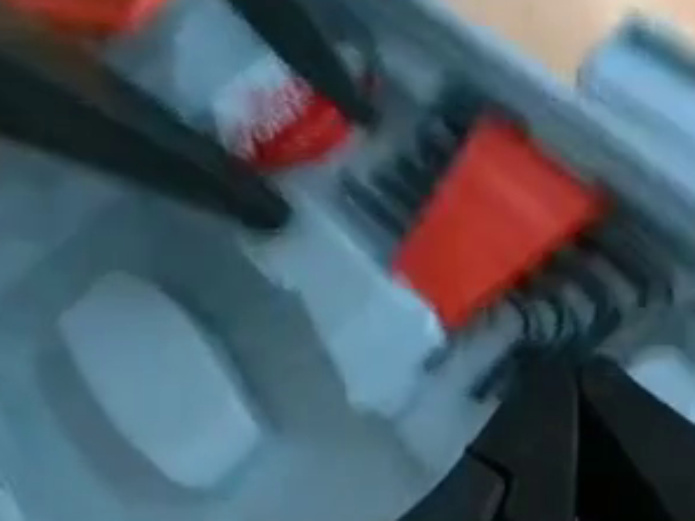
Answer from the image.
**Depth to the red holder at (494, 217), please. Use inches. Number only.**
5.4

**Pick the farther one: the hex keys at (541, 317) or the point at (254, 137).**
point at (254, 137)

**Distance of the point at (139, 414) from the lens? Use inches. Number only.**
6.3

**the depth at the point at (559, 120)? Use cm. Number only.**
13.4

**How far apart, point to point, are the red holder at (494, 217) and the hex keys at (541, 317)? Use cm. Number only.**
2.0

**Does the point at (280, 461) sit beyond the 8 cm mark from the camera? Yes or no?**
Yes

